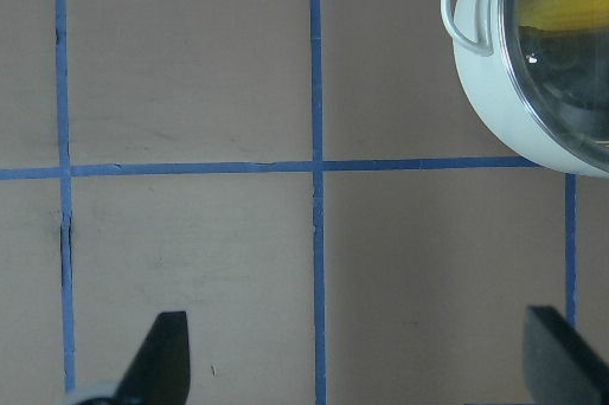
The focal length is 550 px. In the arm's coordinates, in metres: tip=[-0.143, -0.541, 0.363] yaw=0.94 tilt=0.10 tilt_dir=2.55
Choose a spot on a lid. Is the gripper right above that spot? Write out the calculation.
Lid: pixel (591, 1)
Spot straight below the gripper: (324, 184)
Offset right in the image: about 0.212 m
Offset up in the image: about 0.151 m
Image right, in the arm's axes = (cos(yaw), sin(yaw)) = (cos(0.94), sin(0.94)) = (0.590, 0.808)
Image up, in the arm's axes = (-sin(yaw), cos(yaw)) = (-0.808, 0.590)
Move = offset right * image right + offset up * image up = 0.212 * (0.590, 0.808) + 0.151 * (-0.808, 0.590) = (0.003, 0.260) m
Goal = tip + move = (-0.143, -0.541) + (0.003, 0.260) = (-0.140, -0.281) m
Distance to move = sqrt(0.003^2 + 0.260^2) = 0.260 m
Lined up (within 0.02 m)? 0.260 >= 0.02, so no
